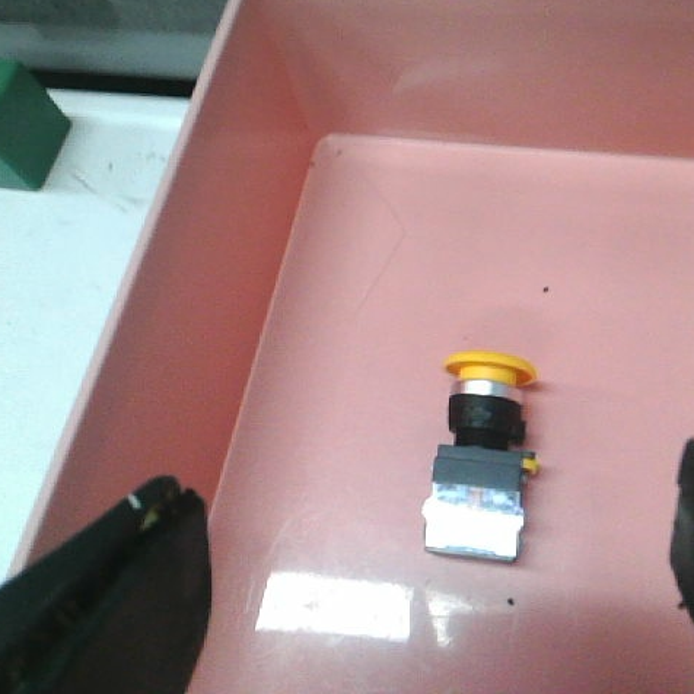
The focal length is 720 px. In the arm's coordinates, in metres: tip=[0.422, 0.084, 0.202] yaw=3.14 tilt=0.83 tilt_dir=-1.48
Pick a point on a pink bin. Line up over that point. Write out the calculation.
Pink bin: at (618, 190)
Where the gripper would land: (486, 622)
Gap right in the picture ≈ 0.075 m
Gap up in the picture ≈ 0.192 m
Picture right, in the arm's axes = (cos(yaw), sin(yaw)) = (cos(3.14), sin(3.14)) = (-1.000, 0.002)
Picture up, in the arm's axes = (-sin(yaw), cos(yaw)) = (-0.002, -1.000)
Move = gap right × picture right + gap up × picture up = 0.075 × (-1.000, 0.002) + 0.192 × (-0.002, -1.000) = (-0.075, -0.192) m
New position = tip + move = (0.422, 0.084) + (-0.075, -0.192) = (0.347, -0.108) m
Length of the move = √((-0.075)² + (-0.192)²) = 0.206 m
Already lined up (within 0.02 m)? 0.206 ≥ 0.02, so no
